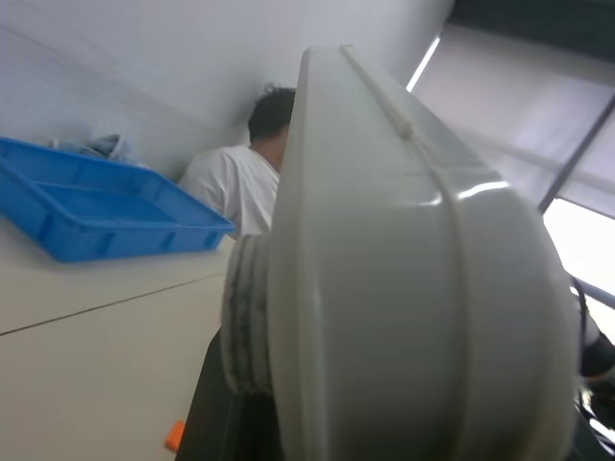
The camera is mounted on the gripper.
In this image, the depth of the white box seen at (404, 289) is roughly 5.2 centimetres.
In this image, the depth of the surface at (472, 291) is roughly 5.2 centimetres.
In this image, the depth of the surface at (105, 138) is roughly 77.6 centimetres.
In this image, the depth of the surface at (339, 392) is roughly 5.0 centimetres.
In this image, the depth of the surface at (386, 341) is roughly 5.1 centimetres.
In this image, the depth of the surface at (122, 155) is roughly 79.6 centimetres.
